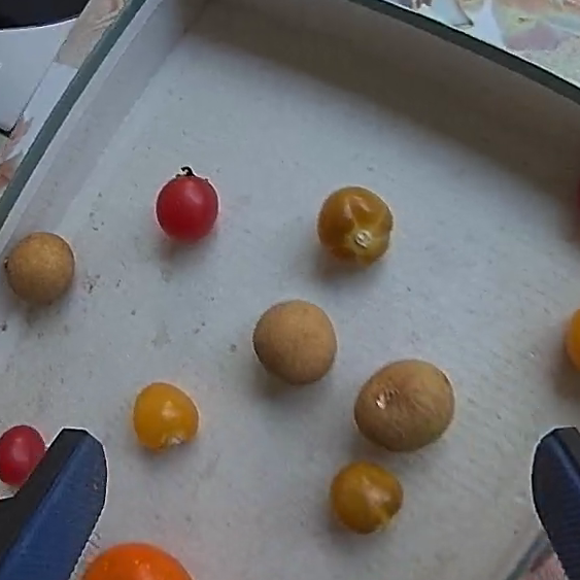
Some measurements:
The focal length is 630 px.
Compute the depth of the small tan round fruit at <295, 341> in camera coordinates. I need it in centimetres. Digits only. 18.3
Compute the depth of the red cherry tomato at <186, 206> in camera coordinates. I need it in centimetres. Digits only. 20.5
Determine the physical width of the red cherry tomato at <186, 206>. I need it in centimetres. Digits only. 2.2
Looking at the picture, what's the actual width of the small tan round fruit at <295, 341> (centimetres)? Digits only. 2.6
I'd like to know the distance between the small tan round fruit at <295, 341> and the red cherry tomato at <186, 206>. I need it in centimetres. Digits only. 5.9
